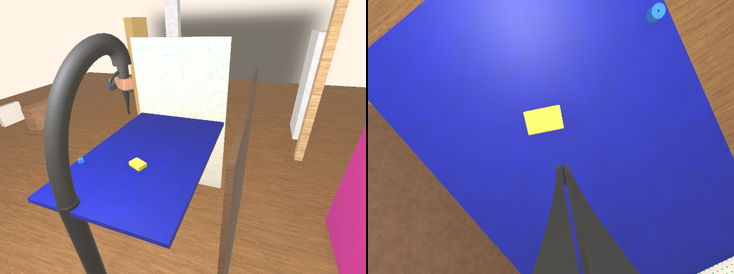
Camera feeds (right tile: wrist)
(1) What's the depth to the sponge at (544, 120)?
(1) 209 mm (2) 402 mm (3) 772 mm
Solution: (2)
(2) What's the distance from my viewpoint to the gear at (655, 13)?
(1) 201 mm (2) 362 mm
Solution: (2)
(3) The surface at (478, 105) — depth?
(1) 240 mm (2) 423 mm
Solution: (2)
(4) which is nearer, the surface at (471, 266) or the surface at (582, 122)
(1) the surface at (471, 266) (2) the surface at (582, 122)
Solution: (2)
